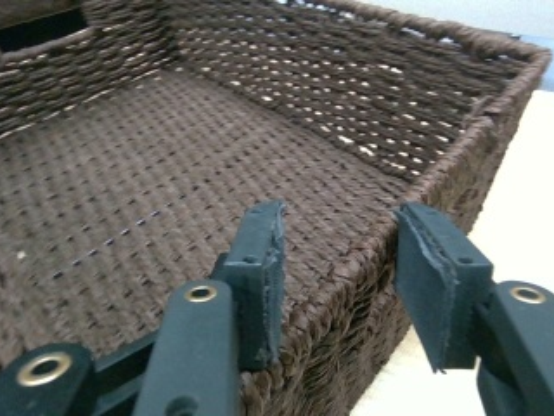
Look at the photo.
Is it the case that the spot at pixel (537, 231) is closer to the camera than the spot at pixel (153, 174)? yes
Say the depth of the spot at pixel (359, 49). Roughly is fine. 10 inches
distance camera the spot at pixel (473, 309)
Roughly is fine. 3 inches
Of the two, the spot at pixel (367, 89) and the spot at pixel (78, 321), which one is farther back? the spot at pixel (367, 89)
